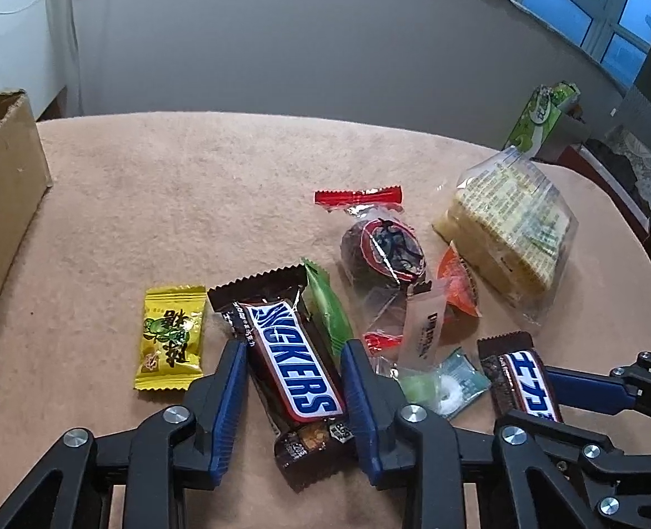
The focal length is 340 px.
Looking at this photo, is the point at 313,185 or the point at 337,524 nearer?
the point at 337,524

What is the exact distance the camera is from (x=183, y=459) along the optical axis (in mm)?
64

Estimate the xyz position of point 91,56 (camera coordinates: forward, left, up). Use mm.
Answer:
(444, 431, 399)

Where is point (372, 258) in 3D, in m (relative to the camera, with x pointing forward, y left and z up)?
(0.146, -0.020, 0.002)

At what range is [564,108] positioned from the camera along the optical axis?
66.6 cm

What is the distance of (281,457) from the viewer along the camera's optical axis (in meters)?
0.103

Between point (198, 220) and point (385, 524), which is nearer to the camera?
point (385, 524)

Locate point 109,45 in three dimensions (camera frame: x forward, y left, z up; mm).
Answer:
(442, 390, 411)

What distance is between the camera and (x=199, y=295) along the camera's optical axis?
134mm

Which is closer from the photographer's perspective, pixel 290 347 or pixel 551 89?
pixel 290 347

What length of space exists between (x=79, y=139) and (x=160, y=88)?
472 mm

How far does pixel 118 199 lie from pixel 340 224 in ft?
0.412

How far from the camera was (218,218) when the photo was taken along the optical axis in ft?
0.558

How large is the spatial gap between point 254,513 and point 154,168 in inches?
7.35

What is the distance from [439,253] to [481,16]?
685mm

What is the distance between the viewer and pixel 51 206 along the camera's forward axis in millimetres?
146

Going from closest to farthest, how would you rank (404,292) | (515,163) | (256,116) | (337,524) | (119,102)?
(337,524), (404,292), (515,163), (256,116), (119,102)

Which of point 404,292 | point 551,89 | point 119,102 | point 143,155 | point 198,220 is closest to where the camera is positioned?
point 404,292

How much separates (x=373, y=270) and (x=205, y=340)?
76 mm

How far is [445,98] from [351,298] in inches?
28.94

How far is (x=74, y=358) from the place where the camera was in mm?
107

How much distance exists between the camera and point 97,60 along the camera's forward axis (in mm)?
455

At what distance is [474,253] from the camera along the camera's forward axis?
0.189 meters
